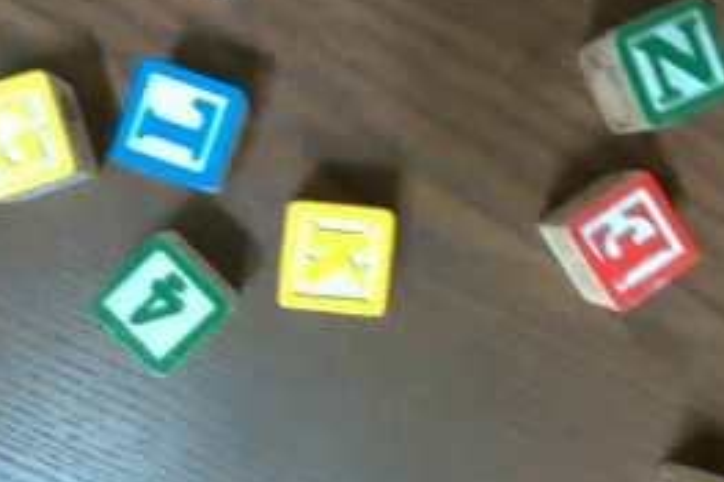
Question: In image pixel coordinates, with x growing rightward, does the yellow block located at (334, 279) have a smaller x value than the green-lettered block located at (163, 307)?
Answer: no

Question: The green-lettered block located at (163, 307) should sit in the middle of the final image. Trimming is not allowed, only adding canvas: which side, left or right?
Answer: left

